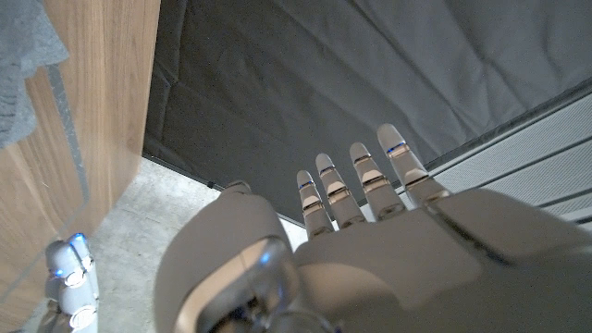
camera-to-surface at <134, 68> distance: 455 mm
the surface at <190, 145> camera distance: 696 mm
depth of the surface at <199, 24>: 435 mm
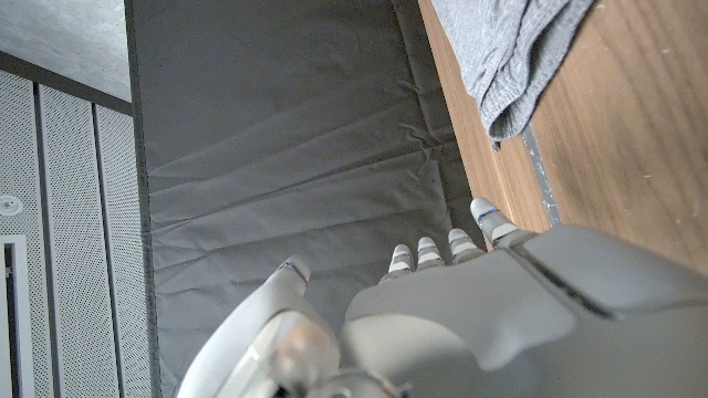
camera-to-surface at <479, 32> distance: 227 mm
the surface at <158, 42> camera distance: 715 mm
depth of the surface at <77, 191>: 1230 mm
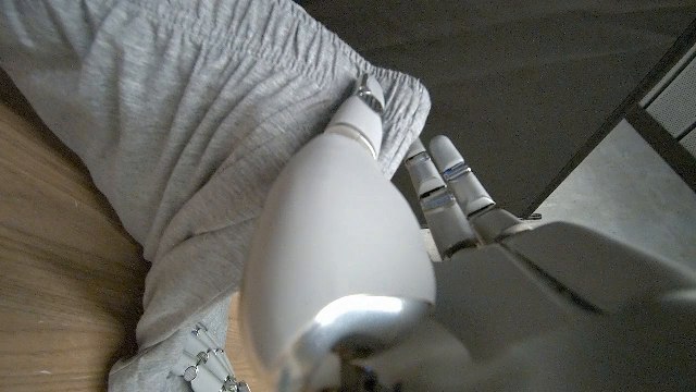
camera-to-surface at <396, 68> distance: 446 mm
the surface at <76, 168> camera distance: 203 mm
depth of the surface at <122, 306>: 231 mm
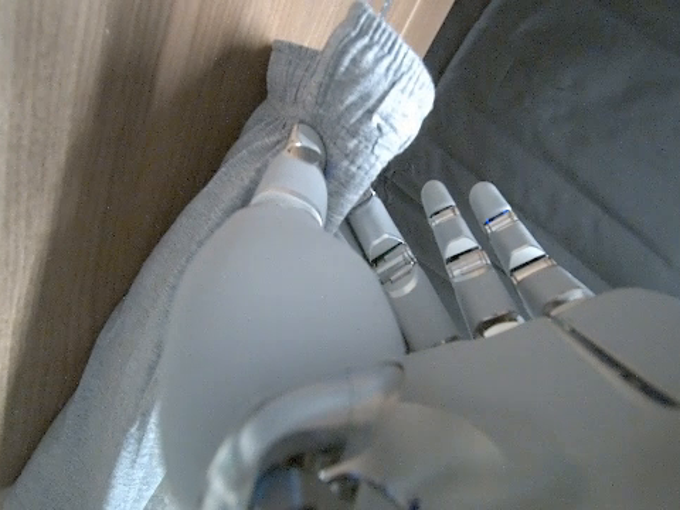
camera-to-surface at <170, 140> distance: 252 mm
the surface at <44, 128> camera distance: 179 mm
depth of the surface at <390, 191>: 697 mm
